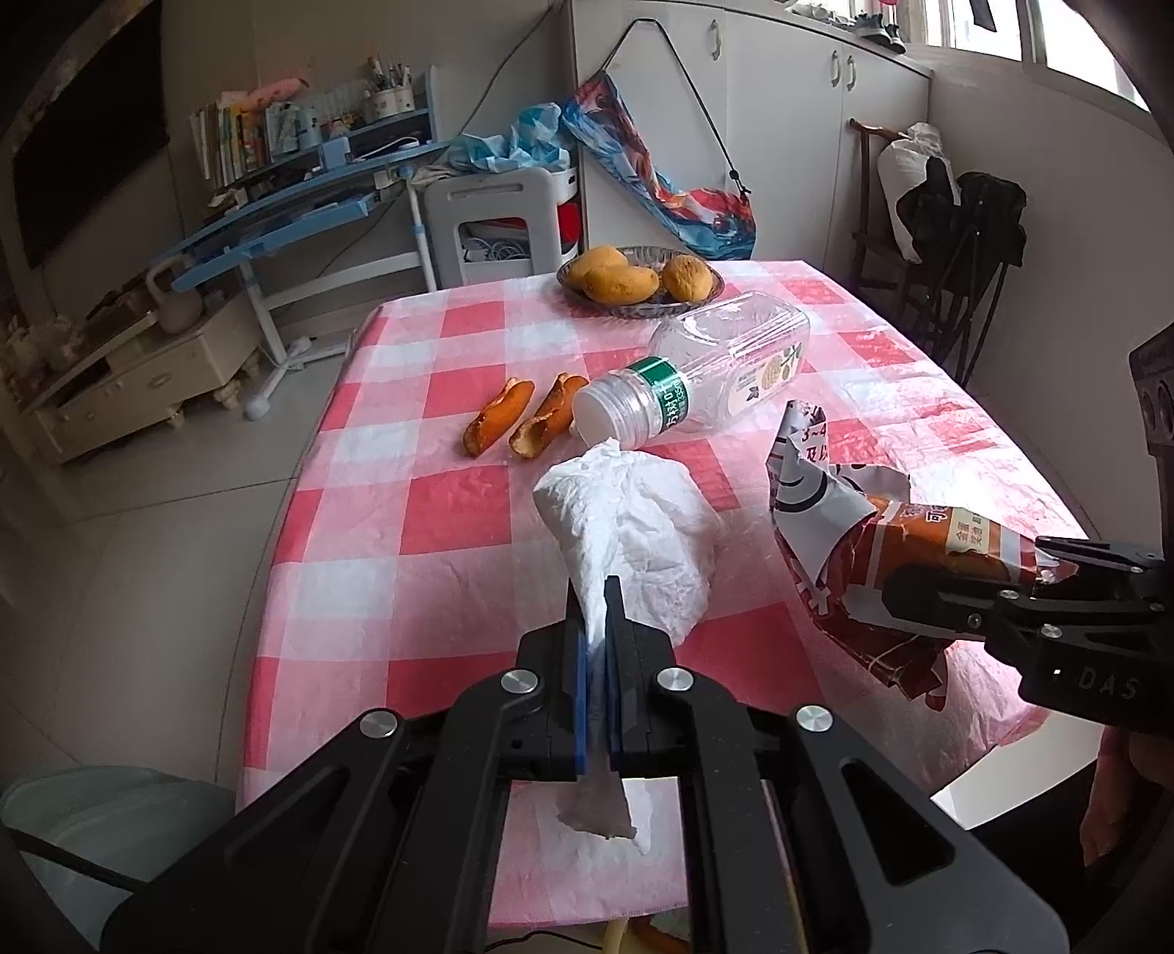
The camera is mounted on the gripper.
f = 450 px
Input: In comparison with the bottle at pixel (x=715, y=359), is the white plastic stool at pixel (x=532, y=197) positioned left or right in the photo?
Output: left
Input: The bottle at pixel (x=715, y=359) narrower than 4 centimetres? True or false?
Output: False
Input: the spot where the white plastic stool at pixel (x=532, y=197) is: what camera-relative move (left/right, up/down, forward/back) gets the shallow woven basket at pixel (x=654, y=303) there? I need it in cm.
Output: left: 18.3; up: 52.4; forward: 57.3
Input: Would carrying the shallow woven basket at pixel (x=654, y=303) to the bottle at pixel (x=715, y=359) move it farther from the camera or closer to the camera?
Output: closer
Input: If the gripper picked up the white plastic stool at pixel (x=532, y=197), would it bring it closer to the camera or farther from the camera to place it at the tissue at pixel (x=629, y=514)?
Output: closer
